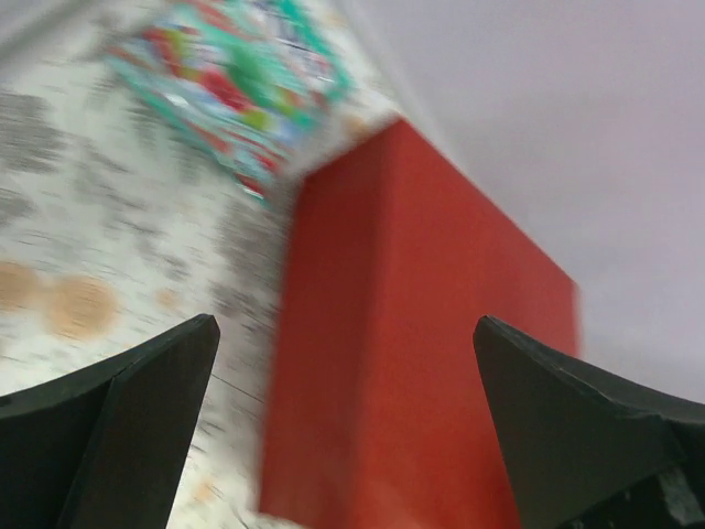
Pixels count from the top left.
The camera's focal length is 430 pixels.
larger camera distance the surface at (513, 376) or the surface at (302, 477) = surface at (302, 477)
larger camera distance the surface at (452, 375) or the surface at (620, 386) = surface at (452, 375)
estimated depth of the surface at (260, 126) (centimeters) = 31.8
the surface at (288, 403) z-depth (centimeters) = 27.9
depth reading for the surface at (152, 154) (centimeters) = 29.1
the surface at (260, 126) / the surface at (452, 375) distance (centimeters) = 22.3
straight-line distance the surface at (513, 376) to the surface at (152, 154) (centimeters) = 27.5
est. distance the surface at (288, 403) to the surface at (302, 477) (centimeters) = 5.0
